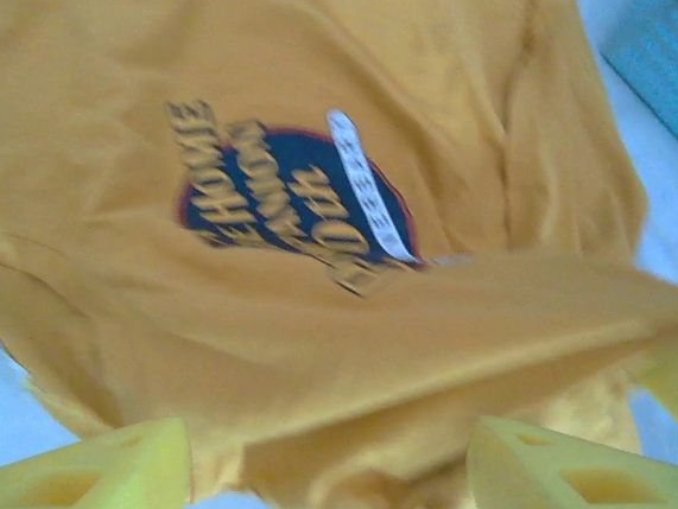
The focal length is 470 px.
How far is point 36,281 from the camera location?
0.233 meters

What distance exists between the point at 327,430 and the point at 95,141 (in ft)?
0.672

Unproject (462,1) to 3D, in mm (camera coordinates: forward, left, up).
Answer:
(409, -107, 219)

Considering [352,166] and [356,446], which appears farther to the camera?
[352,166]

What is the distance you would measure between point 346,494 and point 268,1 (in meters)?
0.319

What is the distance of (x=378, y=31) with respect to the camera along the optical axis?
0.364 meters

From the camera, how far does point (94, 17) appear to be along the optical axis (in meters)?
0.281

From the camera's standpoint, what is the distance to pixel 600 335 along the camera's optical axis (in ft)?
0.498

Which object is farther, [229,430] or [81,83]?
[81,83]

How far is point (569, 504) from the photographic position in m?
0.060

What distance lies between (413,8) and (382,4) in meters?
0.029

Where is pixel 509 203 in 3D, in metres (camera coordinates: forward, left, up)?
(0.364, -0.132, 0.039)

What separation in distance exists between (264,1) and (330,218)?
0.541 feet

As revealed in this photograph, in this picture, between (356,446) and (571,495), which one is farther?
(356,446)

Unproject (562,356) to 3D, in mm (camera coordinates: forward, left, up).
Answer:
(160, -77, -35)

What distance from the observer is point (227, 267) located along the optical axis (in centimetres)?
23.9

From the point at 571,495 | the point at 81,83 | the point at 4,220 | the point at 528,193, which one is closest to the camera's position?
the point at 571,495

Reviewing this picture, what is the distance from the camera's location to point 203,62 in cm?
30.2

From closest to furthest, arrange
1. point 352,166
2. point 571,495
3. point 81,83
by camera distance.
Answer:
point 571,495
point 81,83
point 352,166

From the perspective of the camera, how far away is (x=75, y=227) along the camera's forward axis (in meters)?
0.248

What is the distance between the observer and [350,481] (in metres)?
0.200

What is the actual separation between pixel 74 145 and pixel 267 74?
132 millimetres

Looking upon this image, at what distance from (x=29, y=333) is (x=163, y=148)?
125 millimetres
